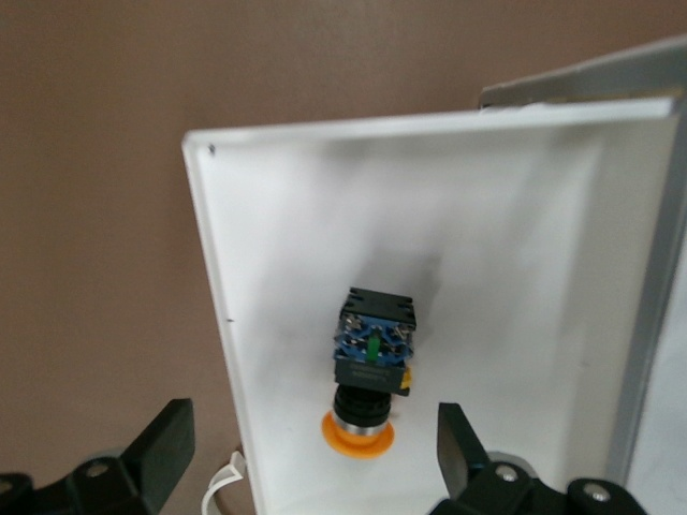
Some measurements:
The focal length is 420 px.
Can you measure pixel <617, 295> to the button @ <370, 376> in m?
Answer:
around 0.115 metres
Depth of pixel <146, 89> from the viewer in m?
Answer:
around 0.392 metres
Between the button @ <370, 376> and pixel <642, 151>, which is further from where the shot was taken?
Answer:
the button @ <370, 376>
